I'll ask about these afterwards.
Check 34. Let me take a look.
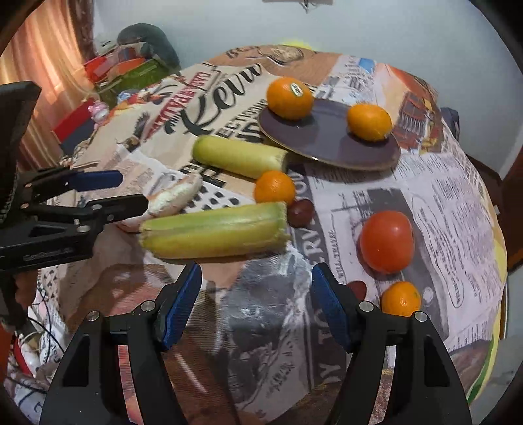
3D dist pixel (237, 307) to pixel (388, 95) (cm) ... 45.5
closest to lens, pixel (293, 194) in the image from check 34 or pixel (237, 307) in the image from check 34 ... pixel (237, 307) in the image from check 34
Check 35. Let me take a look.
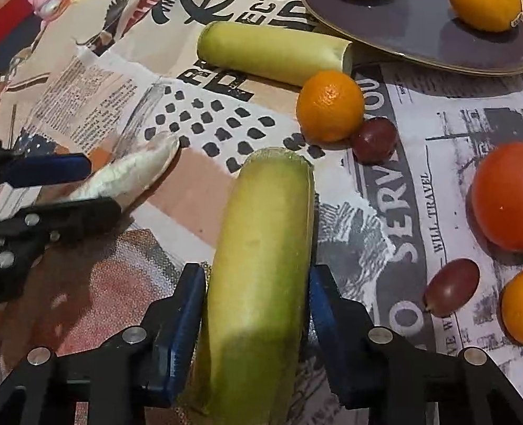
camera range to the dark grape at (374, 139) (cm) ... 14.8
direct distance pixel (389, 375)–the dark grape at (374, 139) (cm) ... 11.3
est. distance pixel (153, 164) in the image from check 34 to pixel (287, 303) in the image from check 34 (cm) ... 22.7
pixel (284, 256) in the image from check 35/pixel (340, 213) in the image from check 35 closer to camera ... pixel (284, 256) in the image from check 35
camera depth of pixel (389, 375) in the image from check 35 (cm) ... 6.5
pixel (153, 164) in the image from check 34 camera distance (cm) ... 23.5
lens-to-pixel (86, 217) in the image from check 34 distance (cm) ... 9.3
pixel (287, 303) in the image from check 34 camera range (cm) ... 12.9
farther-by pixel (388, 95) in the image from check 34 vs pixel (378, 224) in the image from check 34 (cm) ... 16.4
